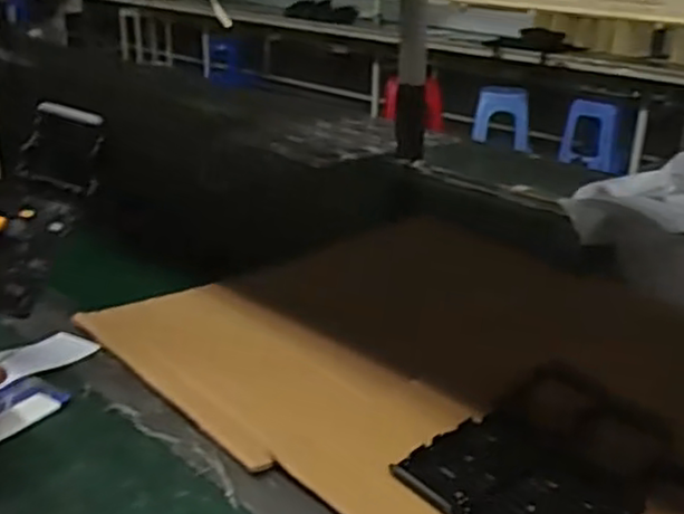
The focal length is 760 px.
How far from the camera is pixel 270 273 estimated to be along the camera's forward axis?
1.00 meters

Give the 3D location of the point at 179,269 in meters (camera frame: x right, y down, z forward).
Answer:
(-0.259, 0.023, 1.272)

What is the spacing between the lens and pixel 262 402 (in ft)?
2.40

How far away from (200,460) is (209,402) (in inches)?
2.87

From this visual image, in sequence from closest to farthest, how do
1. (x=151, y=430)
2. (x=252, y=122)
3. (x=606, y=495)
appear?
(x=606, y=495) → (x=151, y=430) → (x=252, y=122)

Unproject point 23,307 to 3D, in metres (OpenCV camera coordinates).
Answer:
(-0.305, 0.051, 0.781)

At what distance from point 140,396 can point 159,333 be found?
11.7cm

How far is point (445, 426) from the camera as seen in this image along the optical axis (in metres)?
0.68

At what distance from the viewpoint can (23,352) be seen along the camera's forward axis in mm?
829

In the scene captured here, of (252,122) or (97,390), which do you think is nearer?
(97,390)

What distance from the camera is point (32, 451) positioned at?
693 millimetres

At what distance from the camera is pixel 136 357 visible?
2.727 feet

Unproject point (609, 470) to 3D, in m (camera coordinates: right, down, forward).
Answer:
(0.231, 0.184, 0.626)

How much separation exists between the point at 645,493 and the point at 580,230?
0.66m

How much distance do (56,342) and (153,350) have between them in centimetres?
10.9

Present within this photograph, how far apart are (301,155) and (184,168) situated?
0.29 meters

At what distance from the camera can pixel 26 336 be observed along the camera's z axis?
899mm

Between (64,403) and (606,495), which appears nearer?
(606,495)

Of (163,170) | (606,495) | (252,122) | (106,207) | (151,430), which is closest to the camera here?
(606,495)

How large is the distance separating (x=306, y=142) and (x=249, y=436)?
3.593ft

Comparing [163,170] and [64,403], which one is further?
[163,170]

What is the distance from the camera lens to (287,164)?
1663 millimetres

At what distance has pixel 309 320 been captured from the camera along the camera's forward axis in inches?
33.90
